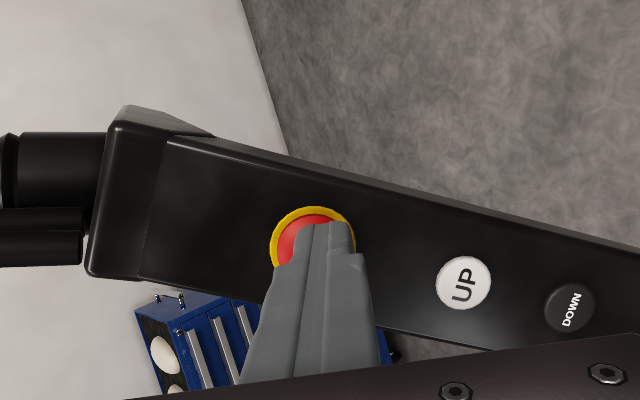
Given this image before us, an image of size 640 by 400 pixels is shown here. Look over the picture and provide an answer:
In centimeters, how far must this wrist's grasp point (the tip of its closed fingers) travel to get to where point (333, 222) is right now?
1.4

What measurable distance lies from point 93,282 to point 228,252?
1.824 metres

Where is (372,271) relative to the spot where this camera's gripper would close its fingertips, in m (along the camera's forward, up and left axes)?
(0.017, -0.012, -0.021)

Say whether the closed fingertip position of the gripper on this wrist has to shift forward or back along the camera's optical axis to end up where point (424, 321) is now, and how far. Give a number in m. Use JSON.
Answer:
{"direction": "forward", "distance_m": 0.025}

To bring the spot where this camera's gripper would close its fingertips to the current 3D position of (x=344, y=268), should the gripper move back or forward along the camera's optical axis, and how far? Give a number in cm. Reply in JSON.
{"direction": "back", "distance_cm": 5.0}

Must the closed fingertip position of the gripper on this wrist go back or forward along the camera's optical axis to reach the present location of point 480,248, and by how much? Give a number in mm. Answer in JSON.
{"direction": "forward", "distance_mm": 20}

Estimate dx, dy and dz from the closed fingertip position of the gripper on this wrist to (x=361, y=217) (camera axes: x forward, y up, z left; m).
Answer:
(0.012, 0.013, -0.015)

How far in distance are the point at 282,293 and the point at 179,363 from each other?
1.556m

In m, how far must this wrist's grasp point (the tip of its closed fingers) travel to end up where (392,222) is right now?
0.034

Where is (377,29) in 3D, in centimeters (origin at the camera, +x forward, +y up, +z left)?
(167.9, 64.1, -21.6)

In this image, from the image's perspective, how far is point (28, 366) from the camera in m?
1.622

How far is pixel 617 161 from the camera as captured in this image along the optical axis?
118.6 centimetres

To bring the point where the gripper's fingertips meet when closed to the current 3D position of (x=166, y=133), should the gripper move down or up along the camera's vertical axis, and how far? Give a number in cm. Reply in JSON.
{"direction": "up", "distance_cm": 4.8}

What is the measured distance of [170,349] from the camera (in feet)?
5.049

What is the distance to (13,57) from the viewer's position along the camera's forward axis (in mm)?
1704

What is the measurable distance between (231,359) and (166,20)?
60.44 inches

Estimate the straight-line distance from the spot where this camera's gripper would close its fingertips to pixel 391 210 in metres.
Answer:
0.035

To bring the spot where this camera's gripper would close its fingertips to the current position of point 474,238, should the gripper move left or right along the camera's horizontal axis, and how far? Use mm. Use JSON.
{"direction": "right", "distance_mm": 67}

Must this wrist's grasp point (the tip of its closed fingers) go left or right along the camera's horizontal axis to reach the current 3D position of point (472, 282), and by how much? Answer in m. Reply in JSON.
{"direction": "right", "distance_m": 0.066}

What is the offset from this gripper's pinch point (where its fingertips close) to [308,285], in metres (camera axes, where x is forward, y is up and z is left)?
(-0.055, -0.004, 0.006)
